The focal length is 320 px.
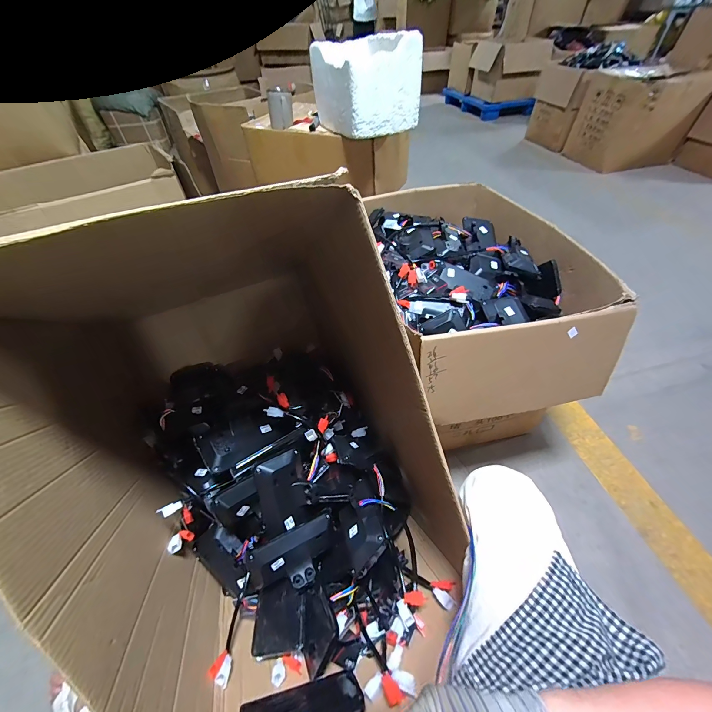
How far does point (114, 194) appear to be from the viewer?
3.641ft

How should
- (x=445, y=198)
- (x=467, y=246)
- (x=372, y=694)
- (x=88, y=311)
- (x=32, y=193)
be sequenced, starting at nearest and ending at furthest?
(x=372, y=694) → (x=88, y=311) → (x=467, y=246) → (x=445, y=198) → (x=32, y=193)

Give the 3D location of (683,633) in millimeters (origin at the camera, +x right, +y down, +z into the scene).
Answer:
(677, 572, 660)

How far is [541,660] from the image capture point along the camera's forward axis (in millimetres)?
343

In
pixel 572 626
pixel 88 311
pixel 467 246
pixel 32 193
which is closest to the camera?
pixel 572 626

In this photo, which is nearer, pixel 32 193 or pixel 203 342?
pixel 203 342

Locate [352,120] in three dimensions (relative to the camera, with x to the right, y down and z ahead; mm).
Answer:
(-11, -686, 930)

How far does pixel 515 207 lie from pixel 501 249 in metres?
0.190

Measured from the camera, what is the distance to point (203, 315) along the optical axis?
76.2cm

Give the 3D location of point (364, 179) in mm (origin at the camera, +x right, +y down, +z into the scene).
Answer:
(27, -598, 1082)

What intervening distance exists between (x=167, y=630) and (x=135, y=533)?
5.66 inches

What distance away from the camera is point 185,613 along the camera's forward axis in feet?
1.708

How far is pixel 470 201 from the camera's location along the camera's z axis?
104.0 centimetres

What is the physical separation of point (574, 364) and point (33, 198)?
198.7cm

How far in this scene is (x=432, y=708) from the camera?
264 mm

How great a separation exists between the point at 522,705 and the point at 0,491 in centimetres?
50.8

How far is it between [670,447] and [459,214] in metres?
0.942

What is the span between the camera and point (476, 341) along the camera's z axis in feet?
1.899

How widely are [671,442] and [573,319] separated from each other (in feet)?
2.283

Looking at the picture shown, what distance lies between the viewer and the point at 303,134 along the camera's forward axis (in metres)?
1.046

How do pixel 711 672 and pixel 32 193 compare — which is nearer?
pixel 711 672

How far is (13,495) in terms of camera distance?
0.328m

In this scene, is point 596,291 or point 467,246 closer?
point 596,291
